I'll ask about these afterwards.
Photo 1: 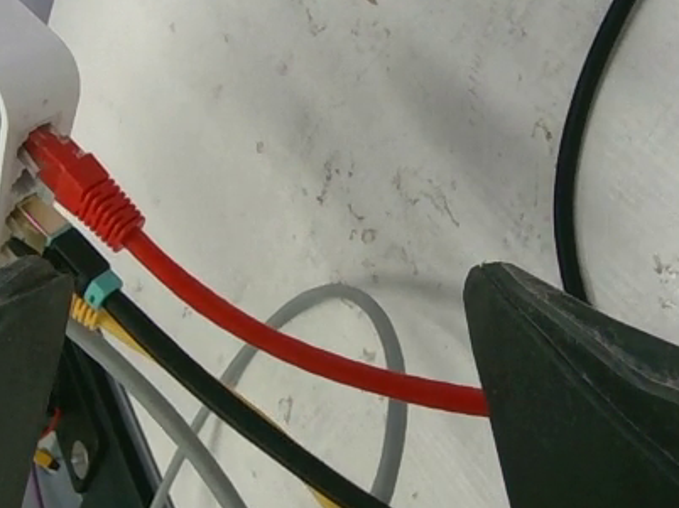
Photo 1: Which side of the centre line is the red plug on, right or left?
left
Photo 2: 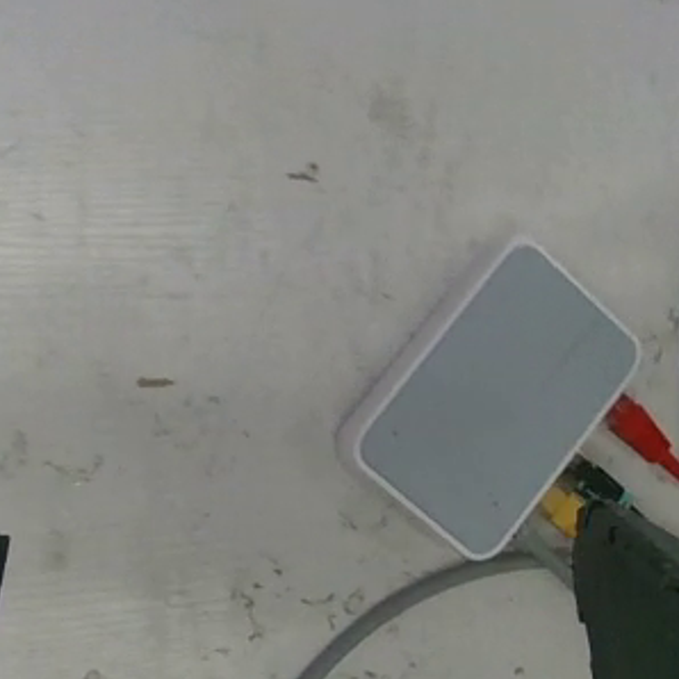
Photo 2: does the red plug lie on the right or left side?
right
